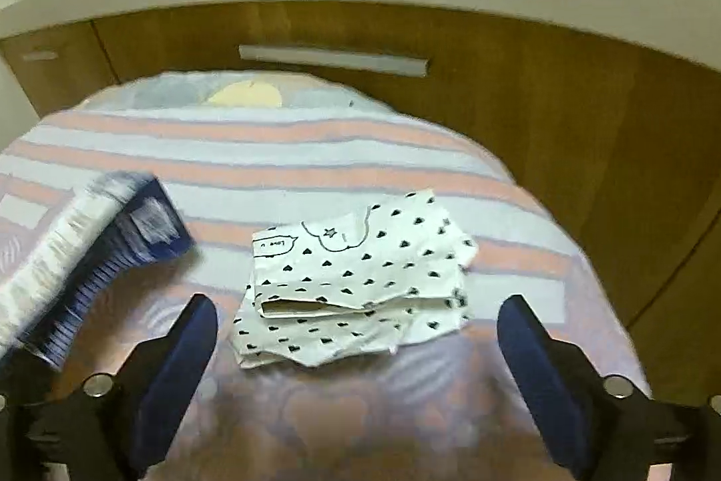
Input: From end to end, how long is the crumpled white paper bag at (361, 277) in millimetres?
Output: 91
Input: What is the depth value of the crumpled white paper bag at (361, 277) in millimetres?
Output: 146
